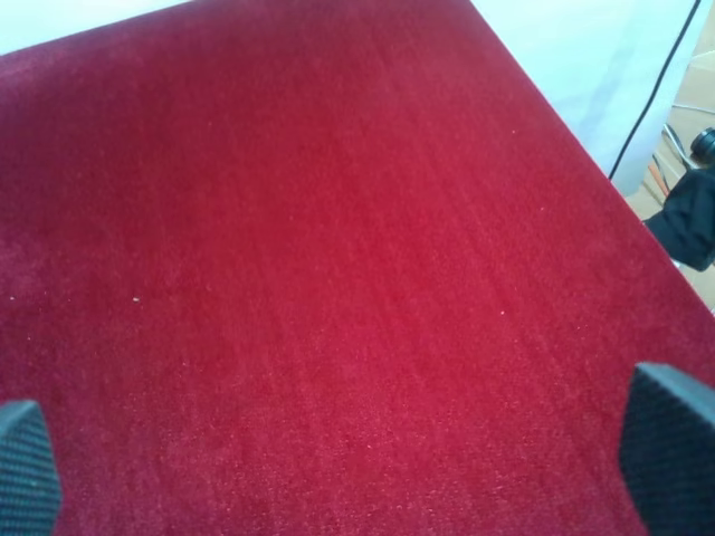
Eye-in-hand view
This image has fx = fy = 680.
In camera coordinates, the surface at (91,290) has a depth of 0.449 m.
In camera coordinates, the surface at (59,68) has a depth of 0.584 m.
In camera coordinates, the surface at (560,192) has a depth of 0.466 m.
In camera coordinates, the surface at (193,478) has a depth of 0.371 m.
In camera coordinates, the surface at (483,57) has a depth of 0.552 m.
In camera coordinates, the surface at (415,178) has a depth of 0.484 m.
